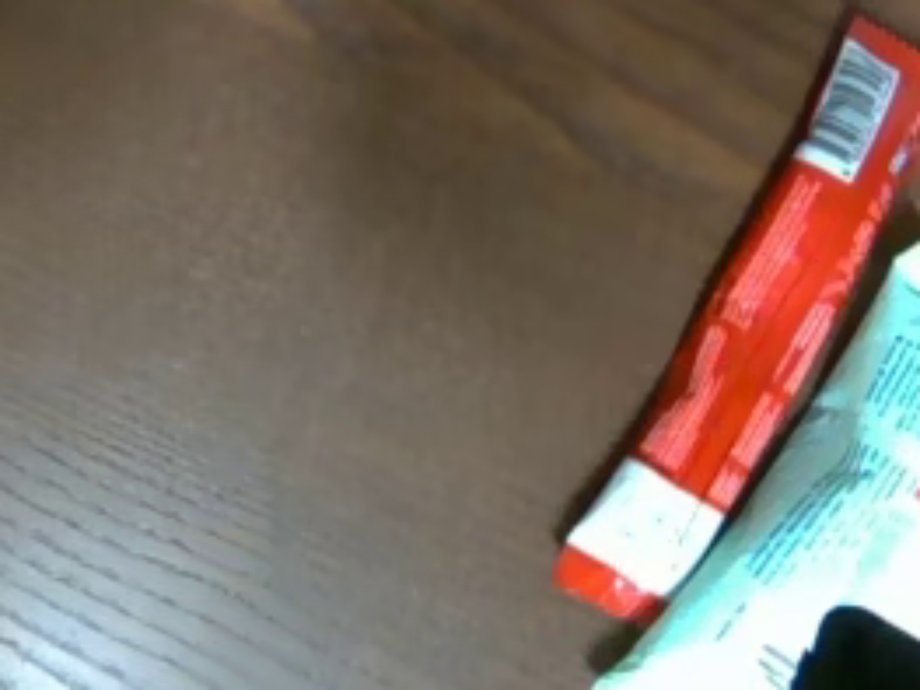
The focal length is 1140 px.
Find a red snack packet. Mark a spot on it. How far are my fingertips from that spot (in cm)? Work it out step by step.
Where the fingertips would meet: pixel (298, 670), depth ≈ 9.5 cm
Red snack packet: pixel (746, 359), depth ≈ 26.8 cm
Ahead = object depth - fingertip depth = 26.8 - 9.5 = 17.3 cm
Right of the fingertips ≈ 10.4 cm
Down from the fingertips ≈ -1.2 cm
Total distance = sqrt(ahead^2 + right^2 + down^2) = sqrt(17.3^2 + 10.4^2 + (-1.2)^2) = 20.2 cm
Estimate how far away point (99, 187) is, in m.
0.284
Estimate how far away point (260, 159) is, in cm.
28.3
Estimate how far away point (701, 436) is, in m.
0.267
